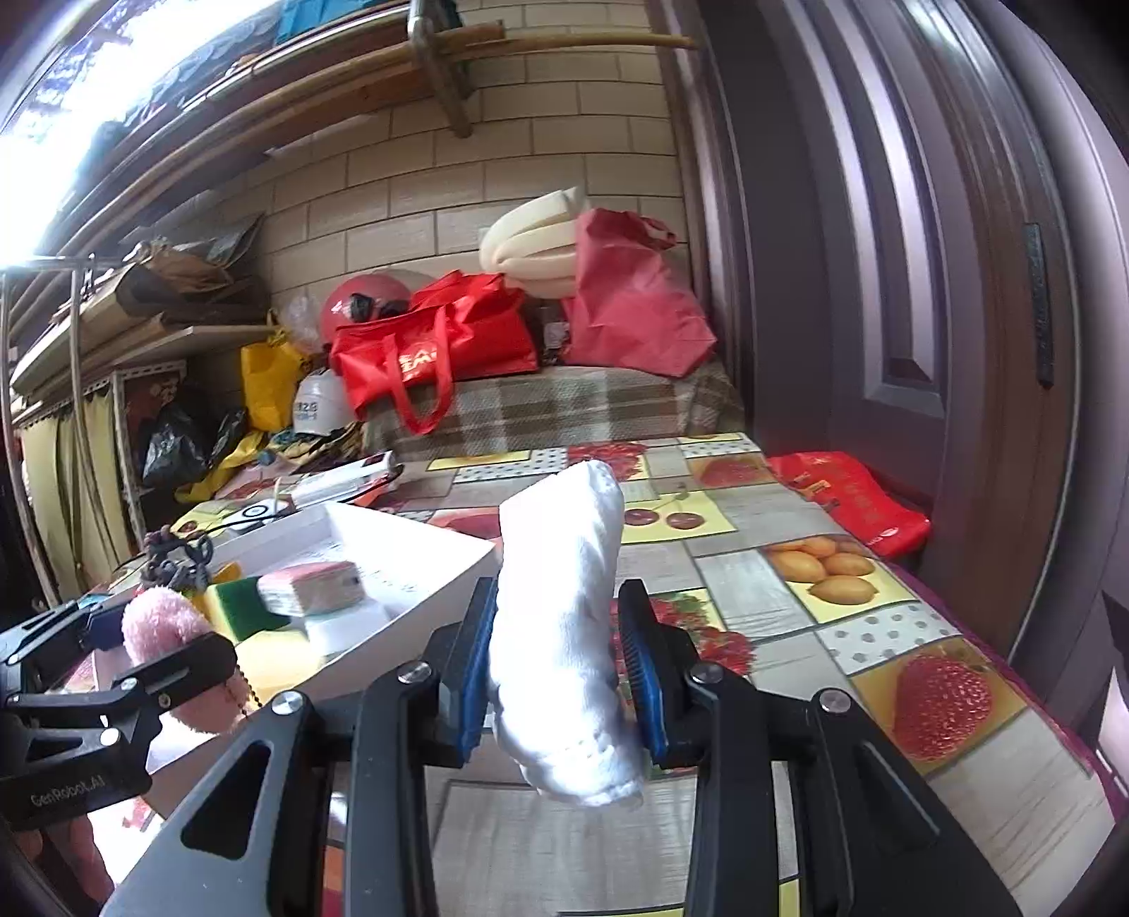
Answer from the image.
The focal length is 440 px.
How wide does the hand have to open to take the white cloth near <562, 724>? I need it in centimetres. Just the number.
Answer:
2.6
Give the depth of the white cloth near <562, 724> relative to the camera. I need it in centimetres. Just the number.
Answer:
7.6
